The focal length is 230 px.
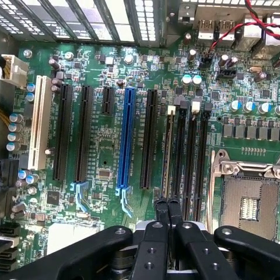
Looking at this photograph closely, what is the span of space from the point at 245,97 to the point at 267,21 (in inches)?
2.47

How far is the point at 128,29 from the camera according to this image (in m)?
0.19

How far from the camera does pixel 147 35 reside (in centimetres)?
19.6

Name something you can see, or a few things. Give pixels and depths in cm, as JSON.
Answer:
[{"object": "CPU socket", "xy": [248, 198], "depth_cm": 20.1}, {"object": "board", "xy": [103, 145], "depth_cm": 21.8}]

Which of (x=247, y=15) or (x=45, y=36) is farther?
(x=45, y=36)

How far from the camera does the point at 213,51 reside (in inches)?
8.27

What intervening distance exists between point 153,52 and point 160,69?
18mm

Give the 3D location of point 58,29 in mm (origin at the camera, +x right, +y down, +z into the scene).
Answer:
(-71, -97, 203)

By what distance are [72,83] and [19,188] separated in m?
0.11

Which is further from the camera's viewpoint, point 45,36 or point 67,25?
point 45,36

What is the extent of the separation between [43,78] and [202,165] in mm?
162

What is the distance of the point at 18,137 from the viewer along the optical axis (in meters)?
0.22

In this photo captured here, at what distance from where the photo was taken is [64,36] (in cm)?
21.5

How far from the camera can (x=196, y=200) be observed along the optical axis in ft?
0.66

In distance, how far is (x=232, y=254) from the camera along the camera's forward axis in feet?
0.31

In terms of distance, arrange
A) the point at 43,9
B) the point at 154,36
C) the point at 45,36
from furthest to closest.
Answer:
the point at 45,36 > the point at 154,36 > the point at 43,9

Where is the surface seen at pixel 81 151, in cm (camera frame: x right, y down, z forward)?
(-5.3, 1.0, 20.9)

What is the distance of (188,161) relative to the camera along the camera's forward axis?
20.4 cm
